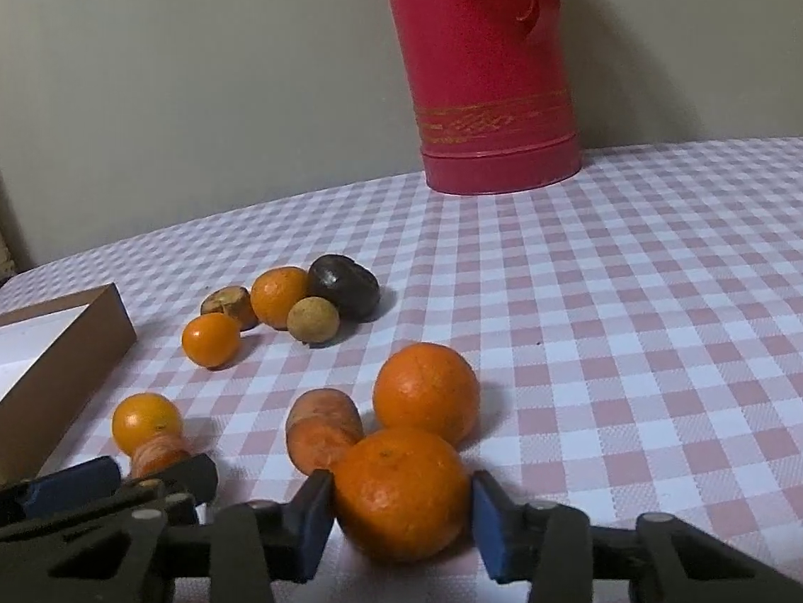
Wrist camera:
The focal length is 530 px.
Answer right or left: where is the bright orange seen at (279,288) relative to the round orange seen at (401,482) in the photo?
left
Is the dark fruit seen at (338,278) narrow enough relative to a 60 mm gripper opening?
yes
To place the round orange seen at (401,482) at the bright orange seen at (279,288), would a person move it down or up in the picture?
up
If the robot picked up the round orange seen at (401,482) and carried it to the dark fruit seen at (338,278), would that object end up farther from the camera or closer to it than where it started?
farther
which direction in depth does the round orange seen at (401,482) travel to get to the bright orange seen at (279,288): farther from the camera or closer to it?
farther
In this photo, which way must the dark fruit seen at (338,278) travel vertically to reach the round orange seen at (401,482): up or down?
down
